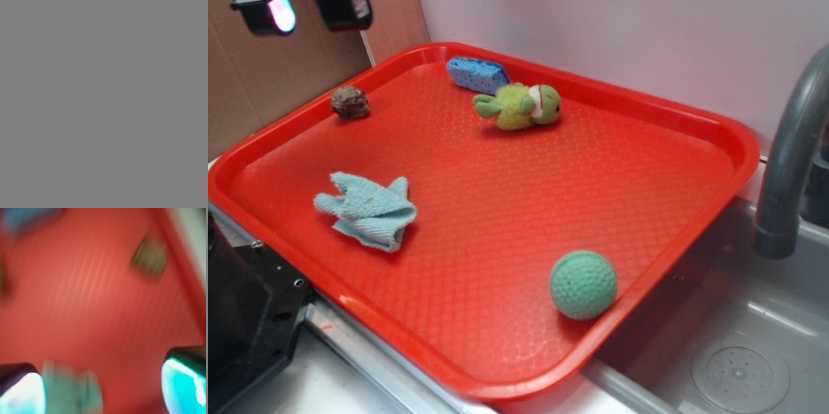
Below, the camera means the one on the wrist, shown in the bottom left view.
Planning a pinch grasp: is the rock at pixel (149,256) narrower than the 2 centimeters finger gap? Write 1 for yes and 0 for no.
0

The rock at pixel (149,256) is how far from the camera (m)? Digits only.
0.17

